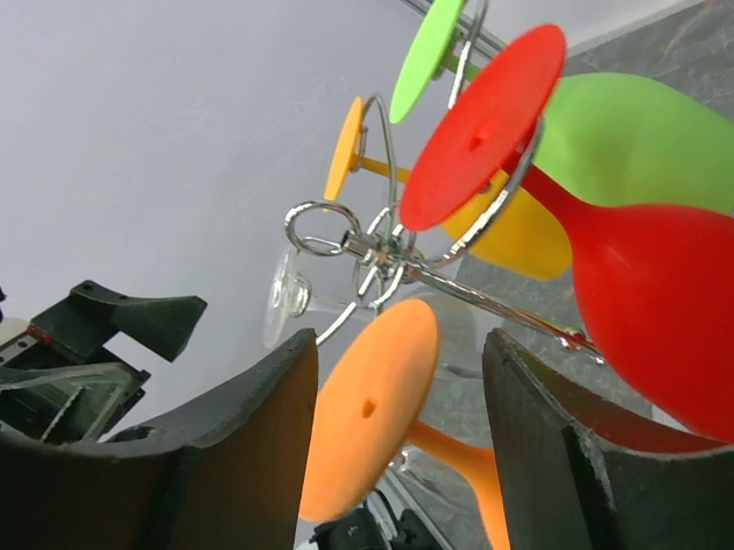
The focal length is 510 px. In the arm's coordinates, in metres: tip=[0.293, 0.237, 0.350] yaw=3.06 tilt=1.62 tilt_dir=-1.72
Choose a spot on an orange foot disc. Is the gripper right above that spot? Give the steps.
Orange foot disc: at (374, 402)
Going straight down, the gripper lands at: (429, 349)
Gap right in the image ≈ -0.023 m
Gap up in the image ≈ -0.009 m
Image right, in the arm's axes = (cos(yaw), sin(yaw)) = (cos(3.06), sin(3.06)) = (-0.997, 0.082)
Image up, in the arm's axes = (-sin(yaw), cos(yaw)) = (-0.082, -0.997)
Move = gap right · image right + gap up · image up = -0.023 · (-0.997, 0.082) + (-0.009) · (-0.082, -0.997) = (0.024, 0.007) m
Target = tip + move = (0.293, 0.237) + (0.024, 0.007) = (0.317, 0.244) m
Distance to move = √(0.024² + 0.007²) = 0.025 m
Lined up (within 0.02 m)? 0.025 ≥ 0.02, so no
